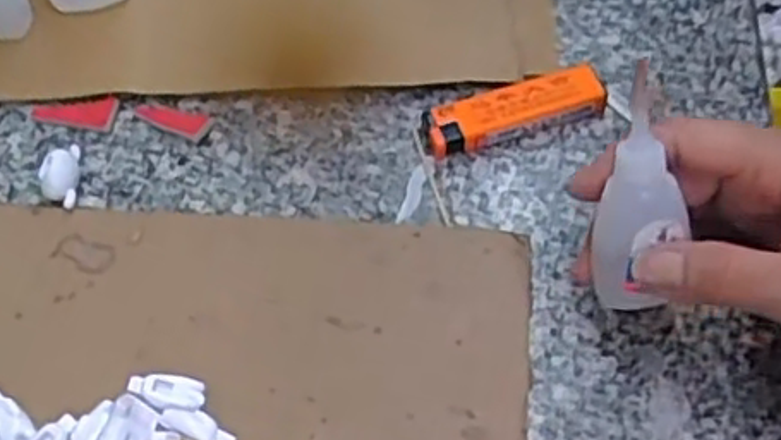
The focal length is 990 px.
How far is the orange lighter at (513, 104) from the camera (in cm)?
44.2
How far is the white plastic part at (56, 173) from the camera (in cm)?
43.9
